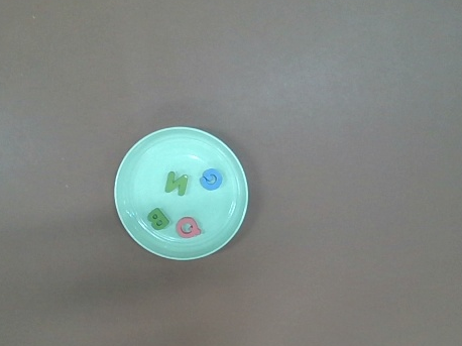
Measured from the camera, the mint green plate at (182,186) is 59.4 cm away.
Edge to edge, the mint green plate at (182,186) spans 19.7 cm.
